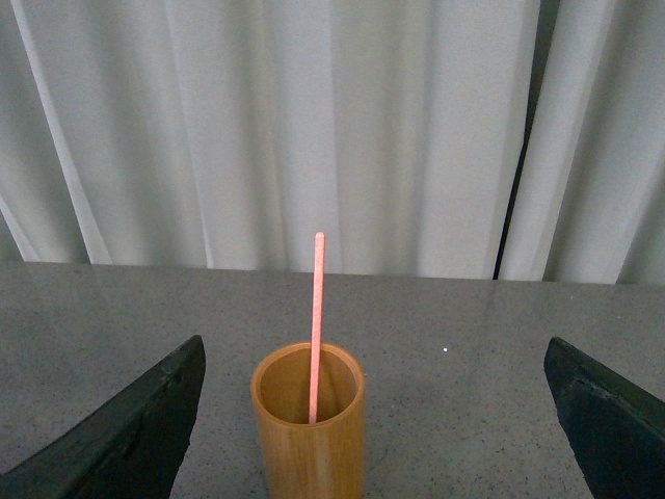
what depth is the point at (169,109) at 0.583 meters.
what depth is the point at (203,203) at 0.613 meters.
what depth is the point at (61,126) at 0.554 meters.
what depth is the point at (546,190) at 0.558 meters.
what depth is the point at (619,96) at 0.518 meters.
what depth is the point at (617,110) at 0.525 meters.
